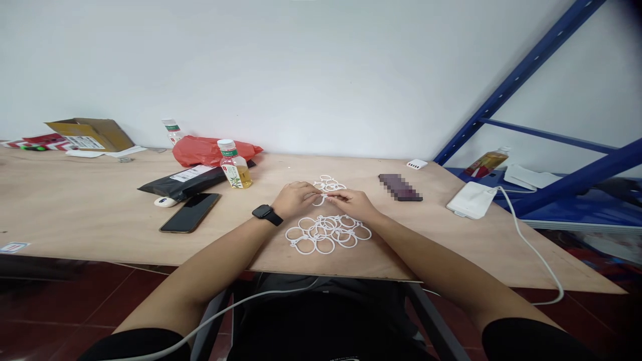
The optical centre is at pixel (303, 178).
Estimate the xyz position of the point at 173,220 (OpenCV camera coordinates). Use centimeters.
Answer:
(-32.6, 13.9, 39.0)

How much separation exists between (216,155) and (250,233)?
39.7cm

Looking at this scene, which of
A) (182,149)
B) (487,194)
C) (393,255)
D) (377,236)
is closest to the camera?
(393,255)

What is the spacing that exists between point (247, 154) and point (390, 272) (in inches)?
24.27

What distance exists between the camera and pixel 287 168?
2.077 feet

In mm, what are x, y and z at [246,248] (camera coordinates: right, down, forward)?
(-106, 169, 287)

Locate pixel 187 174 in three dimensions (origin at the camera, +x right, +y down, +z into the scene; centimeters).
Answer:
(-39.3, -2.1, 52.6)

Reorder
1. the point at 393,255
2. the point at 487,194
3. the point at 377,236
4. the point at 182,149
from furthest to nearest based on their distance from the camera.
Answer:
the point at 182,149 > the point at 487,194 > the point at 377,236 > the point at 393,255

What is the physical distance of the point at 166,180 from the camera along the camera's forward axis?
19.84 inches

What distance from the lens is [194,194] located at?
0.472 metres

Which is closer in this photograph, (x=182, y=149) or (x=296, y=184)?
(x=296, y=184)

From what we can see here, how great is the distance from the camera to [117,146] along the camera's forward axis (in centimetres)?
72.1

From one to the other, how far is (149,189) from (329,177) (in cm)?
56.6

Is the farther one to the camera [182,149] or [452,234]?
[182,149]

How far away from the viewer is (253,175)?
1.914ft

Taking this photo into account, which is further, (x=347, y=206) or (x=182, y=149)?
(x=182, y=149)

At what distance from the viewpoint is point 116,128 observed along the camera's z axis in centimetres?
69.2

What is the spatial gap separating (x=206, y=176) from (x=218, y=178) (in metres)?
0.037

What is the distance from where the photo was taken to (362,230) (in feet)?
1.243

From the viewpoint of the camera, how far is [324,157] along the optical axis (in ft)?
2.448

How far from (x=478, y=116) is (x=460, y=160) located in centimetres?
31.8

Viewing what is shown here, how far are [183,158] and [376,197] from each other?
0.689 metres

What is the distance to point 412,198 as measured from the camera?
485 millimetres
